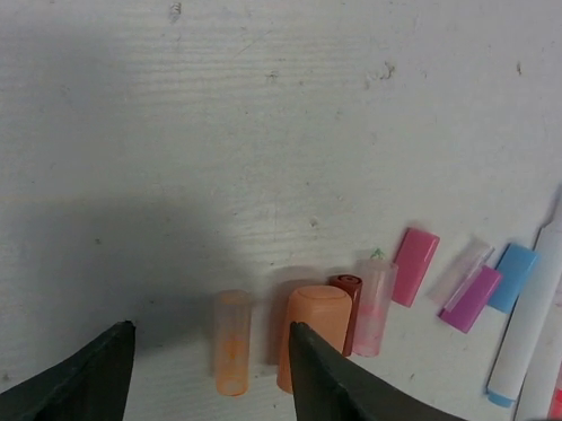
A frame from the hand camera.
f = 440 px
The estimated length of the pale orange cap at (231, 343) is 4 centimetres.
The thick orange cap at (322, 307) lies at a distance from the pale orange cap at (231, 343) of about 4 centimetres.
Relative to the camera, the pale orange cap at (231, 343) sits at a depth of 16 centimetres.
